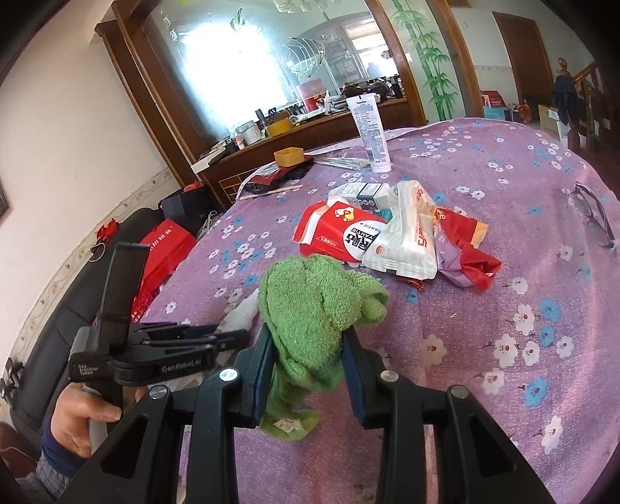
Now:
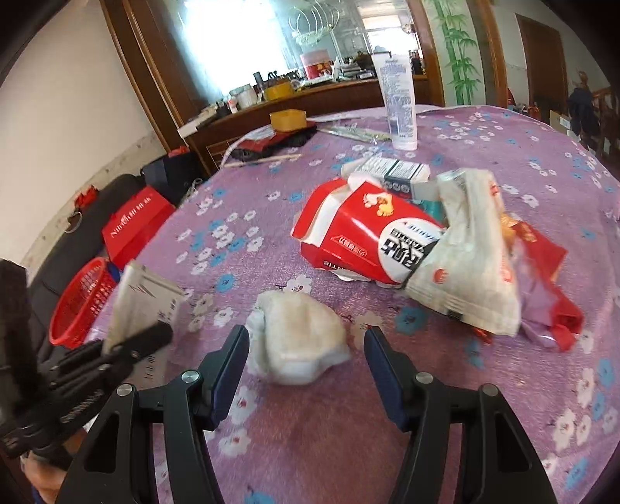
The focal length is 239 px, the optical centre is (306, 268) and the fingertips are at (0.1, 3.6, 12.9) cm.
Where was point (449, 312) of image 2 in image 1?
[387, 270]
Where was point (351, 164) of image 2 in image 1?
[335, 190]
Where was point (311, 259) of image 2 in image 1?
[305, 253]
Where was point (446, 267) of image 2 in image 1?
[383, 244]
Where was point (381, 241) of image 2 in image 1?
[344, 235]
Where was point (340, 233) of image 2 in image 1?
[321, 234]
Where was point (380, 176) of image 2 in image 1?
[353, 196]
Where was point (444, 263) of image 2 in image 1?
[382, 242]
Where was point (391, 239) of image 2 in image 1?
[351, 233]
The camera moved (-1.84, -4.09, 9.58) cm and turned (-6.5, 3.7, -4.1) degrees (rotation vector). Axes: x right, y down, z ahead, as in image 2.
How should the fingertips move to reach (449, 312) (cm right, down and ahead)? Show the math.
Same point in image 1: (387, 270)
Lens distortion: too large to triangulate
Estimated depth: about 11.3 cm
Right of the camera: about 7.9 cm
Down from the camera: about 2.4 cm
From the fingertips = (right, down, depth) - fingertips = (7.9, 2.4, 11.3) - (0.1, 3.6, 12.9) = (7.8, -1.2, -1.6) cm
Would closing now pinch that exact spot? no
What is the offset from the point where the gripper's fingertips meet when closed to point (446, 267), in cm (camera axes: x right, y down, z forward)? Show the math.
Same point in image 1: (383, 244)
Lens distortion: too large to triangulate
Estimated depth: about 11.7 cm
Right of the camera: about 7.9 cm
Down from the camera: about -0.1 cm
From the fingertips = (right, down, depth) - fingertips = (7.9, -0.1, 11.7) - (0.1, 3.6, 12.9) = (7.8, -3.7, -1.2) cm
Would closing now pinch that exact spot? no
